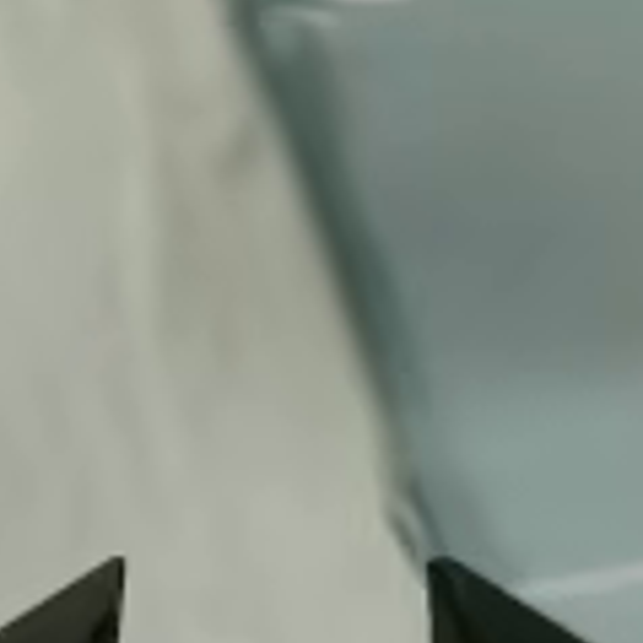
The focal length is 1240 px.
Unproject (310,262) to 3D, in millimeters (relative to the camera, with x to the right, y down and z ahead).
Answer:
(-2, -12, 242)

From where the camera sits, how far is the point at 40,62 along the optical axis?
0.885 feet

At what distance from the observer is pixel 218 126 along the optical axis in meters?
0.247

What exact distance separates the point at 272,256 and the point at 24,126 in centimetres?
7.2

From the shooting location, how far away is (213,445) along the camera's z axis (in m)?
0.267

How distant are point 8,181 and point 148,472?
0.075 metres

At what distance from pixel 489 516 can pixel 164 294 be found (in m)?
0.084

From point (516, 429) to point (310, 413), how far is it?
1.76 inches

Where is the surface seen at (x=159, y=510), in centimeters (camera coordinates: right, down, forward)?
(-3.7, 4.3, 28.1)

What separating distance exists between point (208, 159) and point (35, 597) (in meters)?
0.132

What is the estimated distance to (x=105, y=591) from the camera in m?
0.175

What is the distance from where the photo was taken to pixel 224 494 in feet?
0.882

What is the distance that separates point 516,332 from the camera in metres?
0.221

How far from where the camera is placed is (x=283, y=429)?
0.255m

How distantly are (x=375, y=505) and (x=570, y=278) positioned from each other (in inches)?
2.52

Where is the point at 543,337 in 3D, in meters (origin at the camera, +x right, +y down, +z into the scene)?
(0.039, 0.003, 0.218)

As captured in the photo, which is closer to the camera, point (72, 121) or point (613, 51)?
point (613, 51)

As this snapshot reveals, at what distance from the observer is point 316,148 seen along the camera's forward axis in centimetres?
23.5

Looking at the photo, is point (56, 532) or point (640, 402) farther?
point (56, 532)

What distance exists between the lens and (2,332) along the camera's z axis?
0.297m
